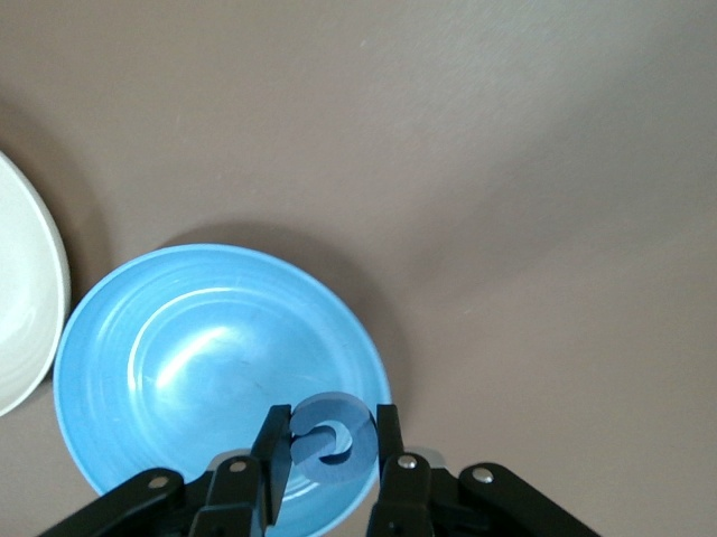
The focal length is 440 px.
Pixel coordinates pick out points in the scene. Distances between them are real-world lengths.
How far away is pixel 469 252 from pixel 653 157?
0.360 ft

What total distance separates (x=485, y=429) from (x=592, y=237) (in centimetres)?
13.3

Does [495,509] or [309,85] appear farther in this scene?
[309,85]

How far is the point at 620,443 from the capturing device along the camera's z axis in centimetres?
26.9

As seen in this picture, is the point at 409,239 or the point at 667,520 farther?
the point at 667,520

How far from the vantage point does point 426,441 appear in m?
0.276

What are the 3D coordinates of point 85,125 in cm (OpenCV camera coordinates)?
(-15.8, -8.3, 24.7)

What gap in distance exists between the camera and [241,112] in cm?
24.0

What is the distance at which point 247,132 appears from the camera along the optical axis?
0.242 m

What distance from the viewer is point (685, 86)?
0.224 metres

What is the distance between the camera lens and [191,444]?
11.13 inches

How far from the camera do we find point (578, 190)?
0.238 meters

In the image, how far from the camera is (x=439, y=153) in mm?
239

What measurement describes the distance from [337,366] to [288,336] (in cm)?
3.5

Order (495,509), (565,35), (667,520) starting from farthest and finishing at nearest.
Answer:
1. (667,520)
2. (565,35)
3. (495,509)

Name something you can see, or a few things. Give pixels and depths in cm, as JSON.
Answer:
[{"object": "blue letter", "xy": [328, 440], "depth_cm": 14.6}]

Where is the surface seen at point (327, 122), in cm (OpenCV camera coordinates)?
(-1.8, -8.2, 23.9)

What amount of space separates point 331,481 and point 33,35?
0.280 meters
